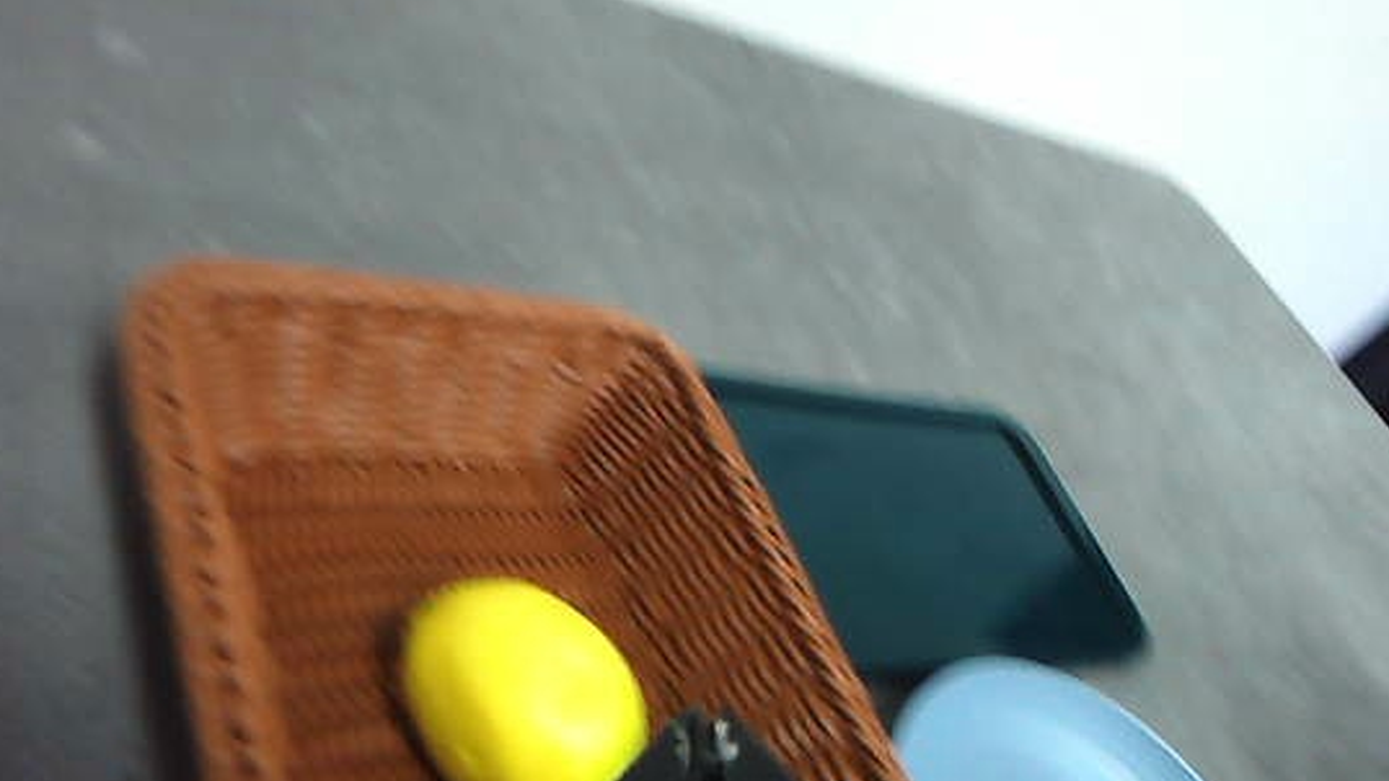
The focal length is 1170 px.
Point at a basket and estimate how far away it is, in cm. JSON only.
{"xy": [327, 487], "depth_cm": 38.3}
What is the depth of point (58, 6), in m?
0.478
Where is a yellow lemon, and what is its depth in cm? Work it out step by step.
Location: (523, 702)
Opposite edges: (439, 772), (589, 622)
Span in the image = sqrt((589 - 439)**2 + (772 - 622)**2) = 212 px
Real span ~ 5.7 cm
Depth = focal length * real span / span in the image = 1170 * 5.7 / 212 = 31.5 cm
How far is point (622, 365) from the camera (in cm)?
43.1
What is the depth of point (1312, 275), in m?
1.232
